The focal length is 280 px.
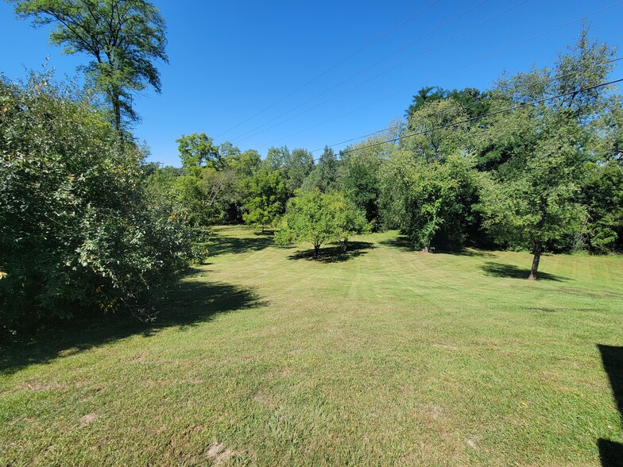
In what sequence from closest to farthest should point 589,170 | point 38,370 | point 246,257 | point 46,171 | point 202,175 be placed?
1. point 38,370
2. point 46,171
3. point 589,170
4. point 246,257
5. point 202,175

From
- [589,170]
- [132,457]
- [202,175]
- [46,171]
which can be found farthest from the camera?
[202,175]

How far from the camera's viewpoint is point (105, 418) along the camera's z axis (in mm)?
2957

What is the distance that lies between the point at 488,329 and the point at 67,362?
25.2 feet

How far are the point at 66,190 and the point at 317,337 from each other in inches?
222

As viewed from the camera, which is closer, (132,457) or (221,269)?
(132,457)

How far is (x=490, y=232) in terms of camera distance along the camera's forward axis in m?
16.2

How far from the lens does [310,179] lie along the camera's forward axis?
57.5 metres

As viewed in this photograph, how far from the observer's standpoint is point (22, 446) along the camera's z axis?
2533 millimetres

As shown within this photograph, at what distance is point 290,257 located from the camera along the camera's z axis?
869 inches

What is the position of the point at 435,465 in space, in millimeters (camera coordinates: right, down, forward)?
(1093, 2043, 2434)

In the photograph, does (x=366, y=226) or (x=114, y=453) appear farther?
(x=366, y=226)

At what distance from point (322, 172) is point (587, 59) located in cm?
4109

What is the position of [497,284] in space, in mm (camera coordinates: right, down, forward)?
(8478, 2342, 12648)

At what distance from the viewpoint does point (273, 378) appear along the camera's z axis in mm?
3867

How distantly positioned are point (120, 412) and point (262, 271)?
13502 millimetres

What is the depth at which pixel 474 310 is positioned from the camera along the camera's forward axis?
24.7 feet

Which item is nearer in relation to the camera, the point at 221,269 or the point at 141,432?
the point at 141,432

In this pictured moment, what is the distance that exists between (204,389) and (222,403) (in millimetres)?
435

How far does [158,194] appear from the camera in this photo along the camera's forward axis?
25.0ft

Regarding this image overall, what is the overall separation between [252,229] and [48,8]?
25.5 m

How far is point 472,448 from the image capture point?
260 cm

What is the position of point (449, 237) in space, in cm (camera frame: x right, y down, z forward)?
(1324, 42, 2658)
